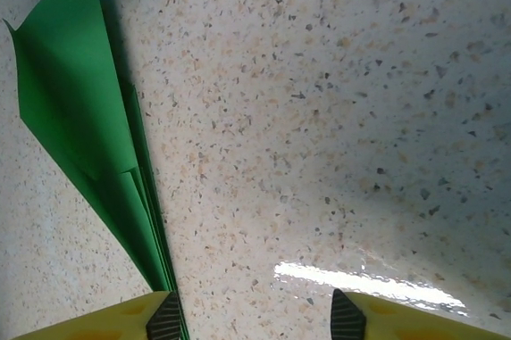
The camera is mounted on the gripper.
In the image from the wrist camera, what shift lines the gripper up on the paper plane seen at x=79, y=131? Use millimetres. Use signs: + is left and down.
=> (+102, -7)
How far forward until the jaws are level with the paper plane seen at x=79, y=131? Use millimetres.
=> 127
